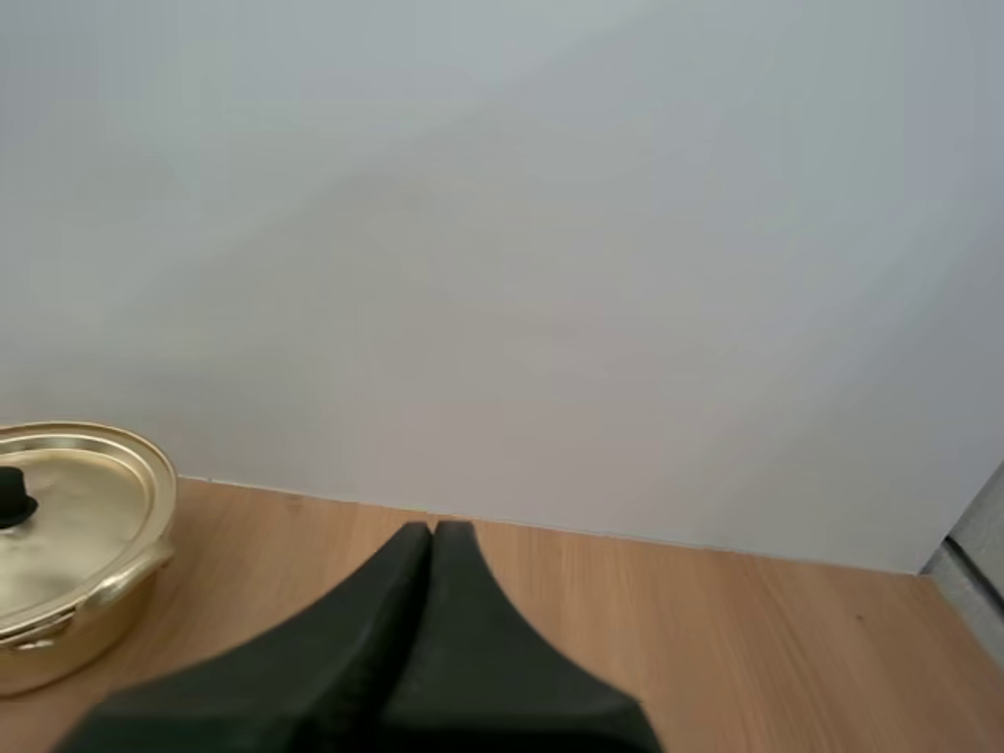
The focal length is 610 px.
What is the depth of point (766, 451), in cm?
45.7
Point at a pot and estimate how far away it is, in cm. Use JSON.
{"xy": [72, 548], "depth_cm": 32.6}
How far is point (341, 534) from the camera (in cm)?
46.0
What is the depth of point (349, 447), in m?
0.462
